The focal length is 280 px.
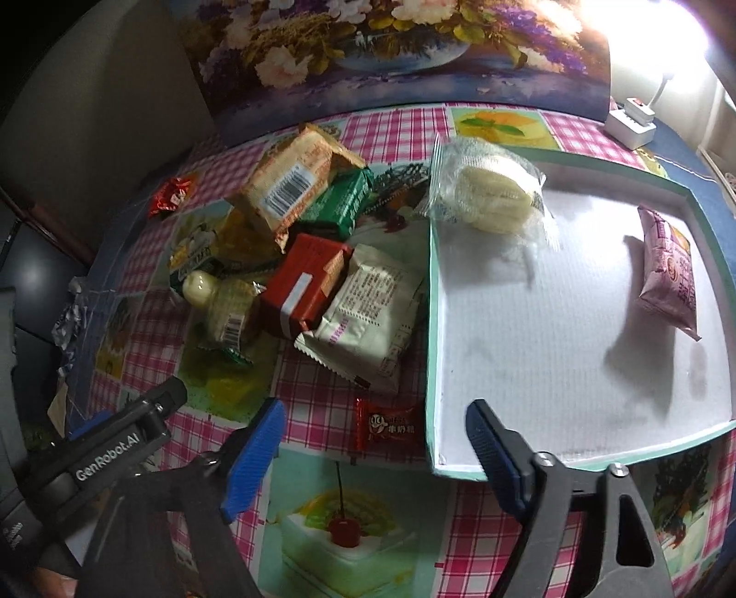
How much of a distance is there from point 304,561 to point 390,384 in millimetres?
133

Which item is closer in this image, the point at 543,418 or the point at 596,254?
the point at 543,418

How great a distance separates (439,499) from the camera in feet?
0.433

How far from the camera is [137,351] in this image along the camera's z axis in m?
0.243

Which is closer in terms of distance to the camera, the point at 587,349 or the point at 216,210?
the point at 587,349

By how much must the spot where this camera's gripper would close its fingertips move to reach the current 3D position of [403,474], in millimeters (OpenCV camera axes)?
(16, 49, 14)

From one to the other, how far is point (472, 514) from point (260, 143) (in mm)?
480

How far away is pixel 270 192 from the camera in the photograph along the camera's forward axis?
17.1 cm

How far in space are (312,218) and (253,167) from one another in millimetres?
199

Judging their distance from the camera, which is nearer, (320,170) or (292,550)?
(292,550)

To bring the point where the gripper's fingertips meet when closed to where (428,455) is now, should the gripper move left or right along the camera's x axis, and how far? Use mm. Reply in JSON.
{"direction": "right", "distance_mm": 24}

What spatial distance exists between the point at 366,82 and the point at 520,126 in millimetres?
197

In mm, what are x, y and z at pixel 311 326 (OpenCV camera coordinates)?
(-38, 2, 172)

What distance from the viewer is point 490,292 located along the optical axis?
16.7cm

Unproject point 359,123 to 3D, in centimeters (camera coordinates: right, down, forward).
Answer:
(-1.7, -24.7, 28.4)

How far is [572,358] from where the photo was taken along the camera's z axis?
0.454 ft

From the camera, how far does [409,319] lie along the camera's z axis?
15.9cm

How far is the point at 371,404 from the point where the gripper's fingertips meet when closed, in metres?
0.027

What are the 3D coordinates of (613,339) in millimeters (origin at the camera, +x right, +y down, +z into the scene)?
(156, 10, 133)

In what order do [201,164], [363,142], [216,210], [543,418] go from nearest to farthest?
[543,418], [363,142], [216,210], [201,164]

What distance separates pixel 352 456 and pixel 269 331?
0.350 ft

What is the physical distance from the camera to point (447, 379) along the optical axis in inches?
6.11

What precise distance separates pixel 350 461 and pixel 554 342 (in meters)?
0.142

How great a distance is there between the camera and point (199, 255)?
0.734 feet

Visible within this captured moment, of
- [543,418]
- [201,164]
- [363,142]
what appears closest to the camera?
[543,418]

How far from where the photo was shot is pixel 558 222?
172 millimetres

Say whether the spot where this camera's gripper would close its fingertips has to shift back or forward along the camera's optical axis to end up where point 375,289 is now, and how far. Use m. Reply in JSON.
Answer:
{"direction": "forward", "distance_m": 0.038}
